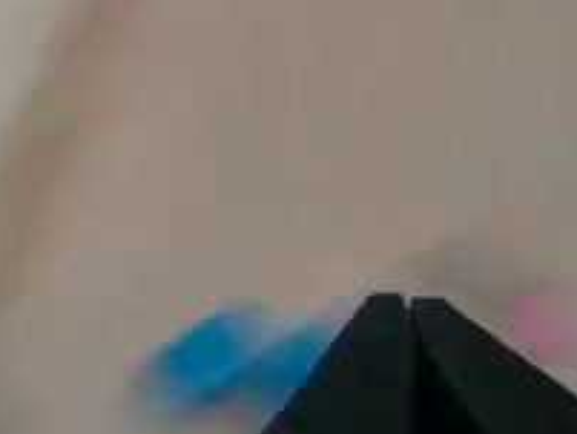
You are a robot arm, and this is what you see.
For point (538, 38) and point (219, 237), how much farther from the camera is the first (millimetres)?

28 millimetres

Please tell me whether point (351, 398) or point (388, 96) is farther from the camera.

point (388, 96)

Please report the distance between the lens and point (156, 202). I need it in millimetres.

153 millimetres

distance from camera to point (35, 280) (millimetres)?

144 millimetres

